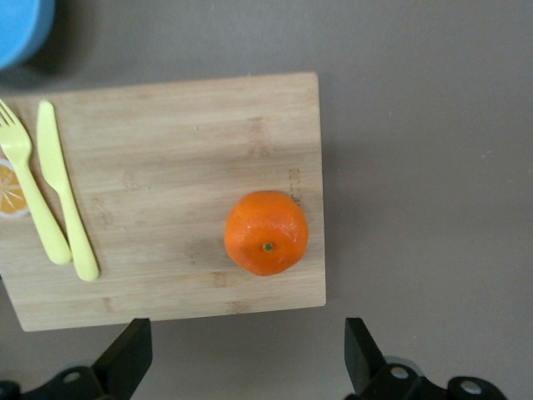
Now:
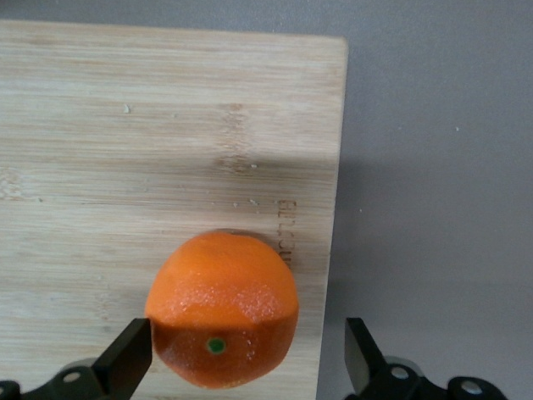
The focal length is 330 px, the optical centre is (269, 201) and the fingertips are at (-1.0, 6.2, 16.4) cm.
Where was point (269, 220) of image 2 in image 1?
[284, 182]
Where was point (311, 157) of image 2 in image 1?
[304, 142]
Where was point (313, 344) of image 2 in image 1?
[319, 256]
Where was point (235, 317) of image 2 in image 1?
[276, 231]
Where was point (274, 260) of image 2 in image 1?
[292, 203]
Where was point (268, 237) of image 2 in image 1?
[285, 192]
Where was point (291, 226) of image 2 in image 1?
[297, 184]
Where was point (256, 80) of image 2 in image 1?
[267, 102]
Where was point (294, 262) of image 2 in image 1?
[302, 206]
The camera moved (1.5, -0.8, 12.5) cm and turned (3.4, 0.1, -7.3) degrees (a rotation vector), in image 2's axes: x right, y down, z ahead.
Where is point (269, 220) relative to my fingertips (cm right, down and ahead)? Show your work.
Same point in image 1: (284, 182)
Lens distortion: small
Corrected for the turn = (284, 182) rotated by (-3.4, -0.1, 7.3) degrees = (284, 204)
Parallax in y = 204 − 220 = -16 px
Pixels from centre = 204 − 201 = 3 px
Depth = (focal length × move down − pixels from centre × move ahead) ÷ parallax = (330 × (-0.8) − 3 × 12.5) ÷ (-16) = (-264 − 37.5) ÷ (-16) = -301.5 ÷ (-16) = 18.8 cm
Right of the camera = (x − centre x) × depth ÷ focal length = (269 − 269) × 18.8 ÷ 330 = 0.0 cm
Down from the camera = (y − centre y) × depth ÷ focal length = (220 − 201) × 18.8 ÷ 330 = 1.1 cm
From the fingertips = (right, down, depth) − fingertips = (0.0, 1.1, 18.8) − (-1.0, 6.2, 16.4) = (1.0, -5.1, 2.4) cm
Between the fingers? no
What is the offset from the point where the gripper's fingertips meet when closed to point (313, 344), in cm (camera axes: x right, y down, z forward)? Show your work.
Same point in image 1: (319, 256)
Lens distortion: small
Corrected for the turn = (319, 256) rotated by (-3.4, -0.1, 7.3) degrees = (310, 282)
Parallax in y = 282 − 344 = -62 px
Pixels from centre = 282 − 201 = 81 px
Depth = (focal length × move down − pixels from centre × move ahead) ÷ parallax = (330 × (-0.8) − 81 × 12.5) ÷ (-62) = (-264 − 1012.5) ÷ (-62) = -1276.5 ÷ (-62) = 20.6 cm
Right of the camera = (x − centre x) × depth ÷ focal length = (313 − 269) × 20.6 ÷ 330 = 2.7 cm
Down from the camera = (y − centre y) × depth ÷ focal length = (344 − 201) × 20.6 ÷ 330 = 8.9 cm
From the fingertips = (right, down, depth) − fingertips = (2.7, 8.9, 20.6) − (-1.0, 6.2, 16.4) = (3.7, 2.7, 4.2) cm
Between the fingers? no
